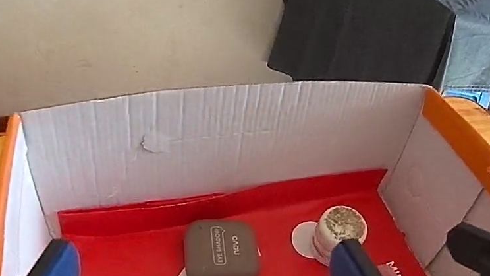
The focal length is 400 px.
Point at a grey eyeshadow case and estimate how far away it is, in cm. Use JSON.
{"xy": [222, 251], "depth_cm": 25.1}
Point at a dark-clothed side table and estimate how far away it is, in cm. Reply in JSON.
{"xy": [433, 10], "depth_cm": 69.9}
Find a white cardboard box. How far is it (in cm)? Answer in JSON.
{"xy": [203, 130], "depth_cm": 24.6}
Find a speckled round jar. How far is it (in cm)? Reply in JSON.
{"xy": [342, 228], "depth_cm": 25.5}
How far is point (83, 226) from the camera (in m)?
0.26
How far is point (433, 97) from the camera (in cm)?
25.5
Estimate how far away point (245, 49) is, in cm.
141.6
